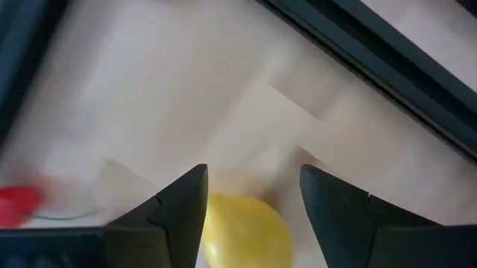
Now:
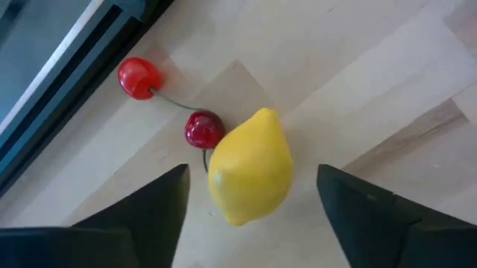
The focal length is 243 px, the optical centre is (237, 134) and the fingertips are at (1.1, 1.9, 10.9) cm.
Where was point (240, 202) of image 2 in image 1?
out of view
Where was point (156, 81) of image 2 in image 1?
[31, 204]
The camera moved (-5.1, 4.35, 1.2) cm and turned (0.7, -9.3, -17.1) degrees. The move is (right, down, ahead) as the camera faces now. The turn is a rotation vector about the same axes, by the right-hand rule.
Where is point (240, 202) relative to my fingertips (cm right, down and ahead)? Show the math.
Match in image 1: out of view, so can't triangulate
Depth by eye ≈ 11.4 cm
Right of the camera = (x - centre x) * depth / focal length = (240 - 237) * 11.4 / 243 = 0.1 cm
Down from the camera = (y - centre y) * depth / focal length = (202 - 134) * 11.4 / 243 = 3.2 cm
Offset = (right, down, depth) - fingertips = (0.1, 3.2, 11.4) - (1.1, 1.9, 10.9) = (-1.0, 1.3, 0.5) cm
Is that point where the fingertips would close? maybe
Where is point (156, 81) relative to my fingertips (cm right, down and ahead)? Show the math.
Match in image 1: (31, 204)
Lens distortion: small
Without the rotation = (31, 204) rotated by (-0.7, 9.3, 17.1) degrees = (80, 148)
Shift in x = 80 - 156 = -76 px
Pixels from centre = 80 - 237 = -157 px
Depth = (focal length * move right - pixels from centre * move ahead) / shift = (243 * (-5.1) - (-157) * 1.2) / (-76) = (-1239.3 - (-188.4)) / (-76) = -1050.9 / (-76) = 13.8 cm
Right of the camera = (x - centre x) * depth / focal length = (156 - 237) * 13.8 / 243 = -4.6 cm
Down from the camera = (y - centre y) * depth / focal length = (81 - 134) * 13.8 / 243 = -3.0 cm
Offset = (right, down, depth) - fingertips = (-4.6, -3.0, 13.8) - (1.1, 1.9, 10.9) = (-5.7, -4.9, 2.9) cm
Is that point where the fingertips would close? no
